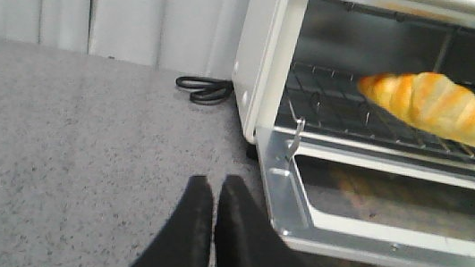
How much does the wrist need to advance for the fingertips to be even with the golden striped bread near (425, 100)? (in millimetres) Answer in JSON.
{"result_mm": 273}
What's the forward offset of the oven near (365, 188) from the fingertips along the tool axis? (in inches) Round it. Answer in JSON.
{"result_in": 11}
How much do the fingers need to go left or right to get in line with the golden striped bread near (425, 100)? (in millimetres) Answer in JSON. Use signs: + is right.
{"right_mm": 193}
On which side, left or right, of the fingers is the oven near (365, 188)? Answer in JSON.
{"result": "right"}
